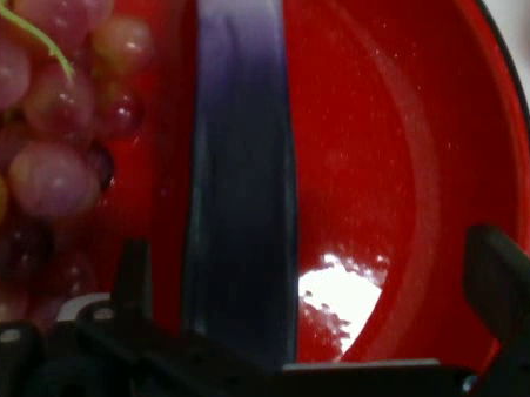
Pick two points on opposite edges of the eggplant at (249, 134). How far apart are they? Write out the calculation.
Real size: about 3.0 cm
Edge pixels: (194, 134), (292, 134)
Size in the image = 292 - 194 = 98 px
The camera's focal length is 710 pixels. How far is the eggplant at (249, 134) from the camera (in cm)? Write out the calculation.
Distance from the camera = focal length * real size / size in the image = 710 * 3.0 / 98 = 21.7 cm
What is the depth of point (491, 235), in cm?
17.0
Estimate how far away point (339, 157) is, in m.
0.261
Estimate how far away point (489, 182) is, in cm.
24.3
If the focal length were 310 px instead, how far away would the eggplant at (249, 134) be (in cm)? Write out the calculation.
Distance from the camera = focal length * real size / size in the image = 310 * 3.0 / 98 = 9.5 cm
